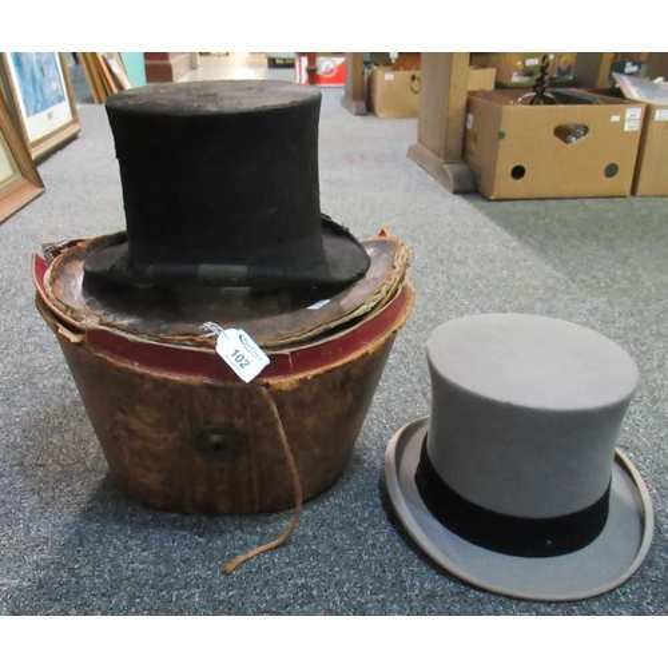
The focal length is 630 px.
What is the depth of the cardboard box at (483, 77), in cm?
370.3
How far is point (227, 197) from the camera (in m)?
0.795
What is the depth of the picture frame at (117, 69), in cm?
430.9
